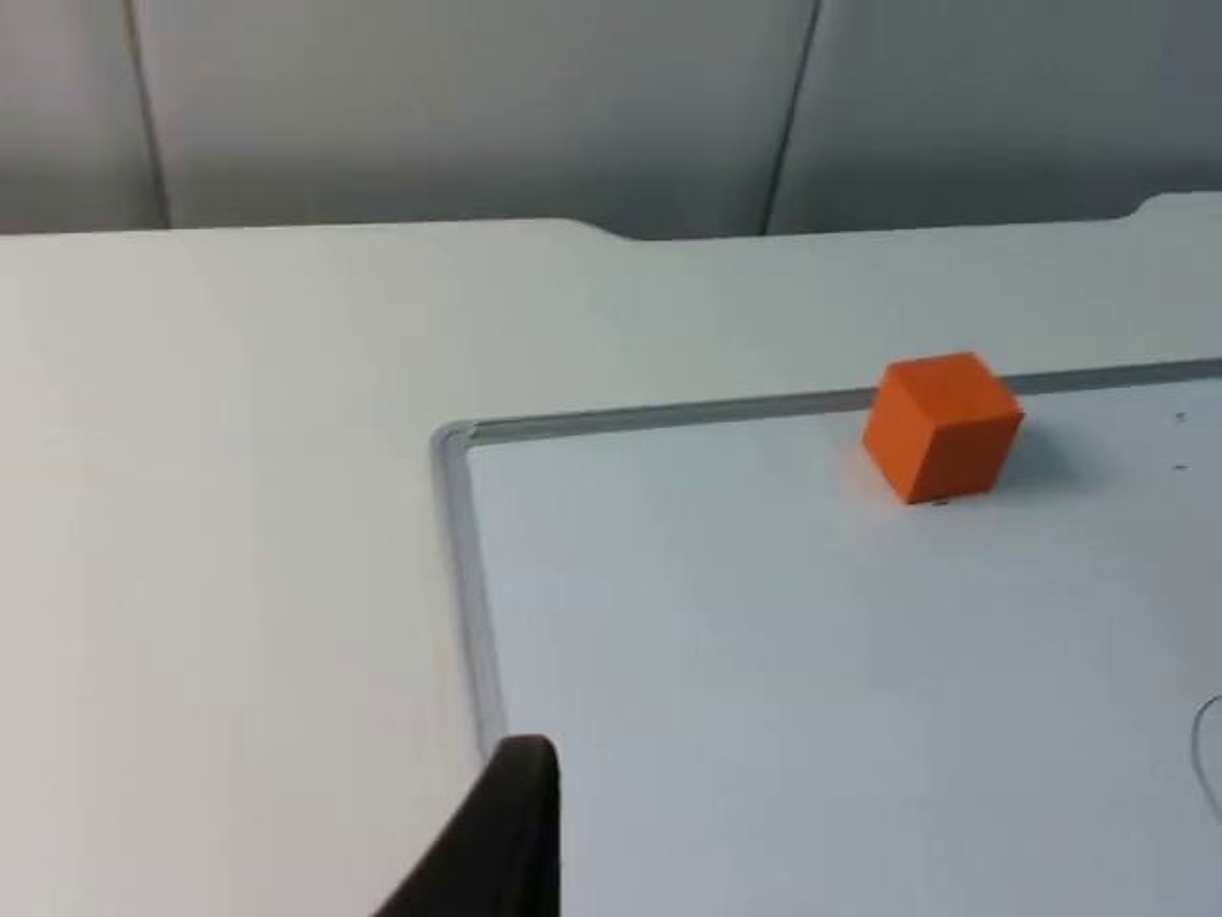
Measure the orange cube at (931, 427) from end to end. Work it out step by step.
Real size: about 7.8 cm
Edge pixels: (863, 439), (1023, 413)
Apparent size = sqrt((1023 - 863)^2 + (439 - 413)^2) = 162 px
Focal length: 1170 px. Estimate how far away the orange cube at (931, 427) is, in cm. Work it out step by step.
Distance = focal length * real size / apparent size = 1170 * 7.8 / 162 = 56.3 cm
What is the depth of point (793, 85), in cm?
75.0
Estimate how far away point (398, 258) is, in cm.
67.4
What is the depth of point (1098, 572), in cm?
55.3
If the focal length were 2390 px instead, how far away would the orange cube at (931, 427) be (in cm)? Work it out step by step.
Distance = focal length * real size / apparent size = 2390 * 7.8 / 162 = 115.1 cm
